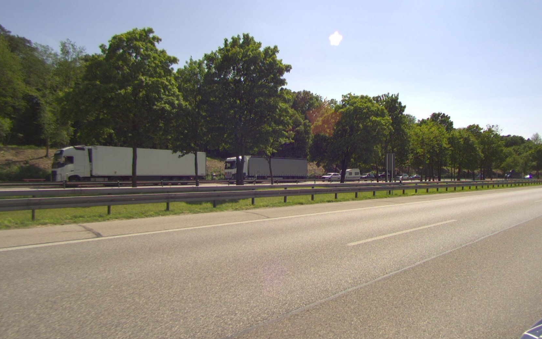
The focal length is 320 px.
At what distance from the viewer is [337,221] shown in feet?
32.8

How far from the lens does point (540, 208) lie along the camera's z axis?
46.2 ft

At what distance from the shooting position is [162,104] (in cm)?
1803

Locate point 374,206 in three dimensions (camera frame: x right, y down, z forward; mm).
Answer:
(4720, 1610, 14590)

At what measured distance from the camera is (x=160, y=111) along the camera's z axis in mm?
21462

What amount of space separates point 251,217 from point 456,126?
192 feet

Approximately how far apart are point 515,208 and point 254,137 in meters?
16.3

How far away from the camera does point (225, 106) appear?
73.7ft

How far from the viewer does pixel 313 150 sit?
40317mm

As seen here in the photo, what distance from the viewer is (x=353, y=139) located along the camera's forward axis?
112ft

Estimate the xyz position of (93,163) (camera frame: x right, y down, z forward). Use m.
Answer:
(-17.43, -0.52, 31.94)

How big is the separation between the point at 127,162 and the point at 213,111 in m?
16.0

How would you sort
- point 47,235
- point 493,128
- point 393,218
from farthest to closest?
1. point 493,128
2. point 393,218
3. point 47,235

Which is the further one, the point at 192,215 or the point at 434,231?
the point at 192,215

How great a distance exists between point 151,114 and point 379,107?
83.2 feet

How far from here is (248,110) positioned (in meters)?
24.3

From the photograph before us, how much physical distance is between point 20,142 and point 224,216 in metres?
57.4

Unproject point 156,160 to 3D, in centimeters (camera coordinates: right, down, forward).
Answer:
(-1302, -103, 3682)

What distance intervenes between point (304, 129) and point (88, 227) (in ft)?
183

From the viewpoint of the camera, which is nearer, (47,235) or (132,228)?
(47,235)

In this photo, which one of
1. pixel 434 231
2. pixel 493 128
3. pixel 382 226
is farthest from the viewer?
pixel 493 128

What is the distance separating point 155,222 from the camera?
963cm

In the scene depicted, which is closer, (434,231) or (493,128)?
(434,231)
